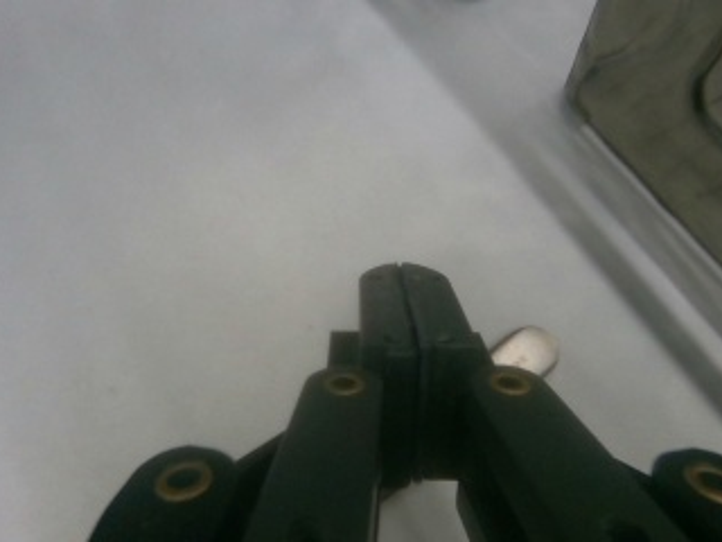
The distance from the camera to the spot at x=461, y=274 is 13.3 cm.
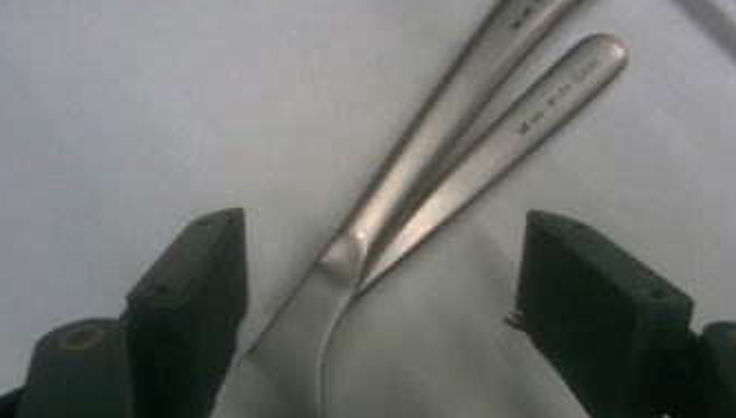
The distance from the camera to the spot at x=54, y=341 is 5.9 cm.
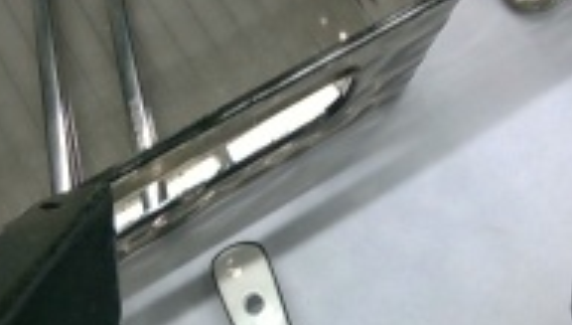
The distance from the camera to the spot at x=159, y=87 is 21.2 cm.
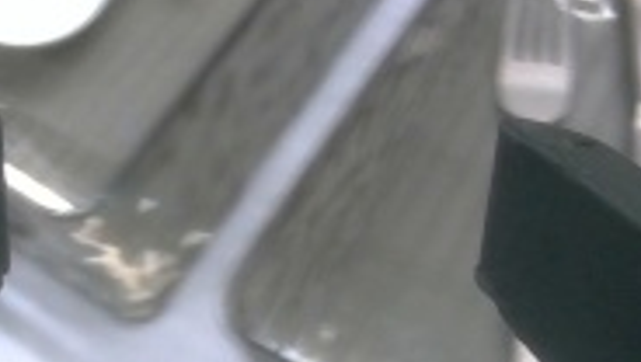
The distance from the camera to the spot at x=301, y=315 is 23.7 cm.
